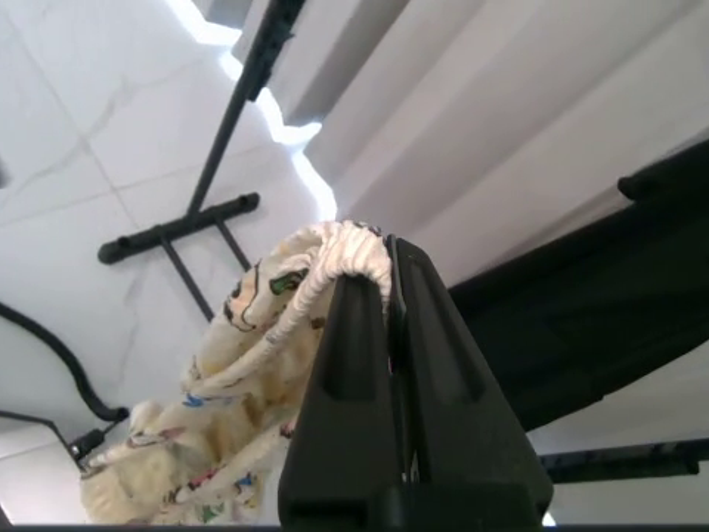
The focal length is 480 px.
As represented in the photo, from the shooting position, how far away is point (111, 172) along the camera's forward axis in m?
1.056

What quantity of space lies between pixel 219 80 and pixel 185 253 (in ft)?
1.685

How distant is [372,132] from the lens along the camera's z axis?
1108mm

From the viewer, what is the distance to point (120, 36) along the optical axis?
1.194 metres

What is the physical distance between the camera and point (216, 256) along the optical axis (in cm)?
111.6

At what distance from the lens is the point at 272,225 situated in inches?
47.67

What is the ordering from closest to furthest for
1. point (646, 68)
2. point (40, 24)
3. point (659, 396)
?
point (646, 68), point (659, 396), point (40, 24)

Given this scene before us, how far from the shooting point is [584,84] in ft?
2.465

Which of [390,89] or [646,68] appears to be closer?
[646,68]

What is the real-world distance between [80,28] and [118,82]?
6.63 inches

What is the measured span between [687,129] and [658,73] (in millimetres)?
90

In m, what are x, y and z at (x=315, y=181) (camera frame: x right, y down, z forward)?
(-0.108, -0.229, 1.283)

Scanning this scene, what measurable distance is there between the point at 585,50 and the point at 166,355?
939mm

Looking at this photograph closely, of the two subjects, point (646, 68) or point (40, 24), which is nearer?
point (646, 68)

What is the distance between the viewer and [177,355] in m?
0.992

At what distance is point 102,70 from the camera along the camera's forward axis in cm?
113.6

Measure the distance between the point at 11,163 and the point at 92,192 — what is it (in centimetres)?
16.2

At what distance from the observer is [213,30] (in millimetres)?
1315

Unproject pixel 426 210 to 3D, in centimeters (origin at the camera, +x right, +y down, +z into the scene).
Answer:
(15.4, -12.2, 105.0)

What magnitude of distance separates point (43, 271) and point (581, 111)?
40.13 inches

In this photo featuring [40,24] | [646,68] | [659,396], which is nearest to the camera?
[646,68]

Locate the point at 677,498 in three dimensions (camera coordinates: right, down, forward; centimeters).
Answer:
(61.7, 44.6, 91.7)
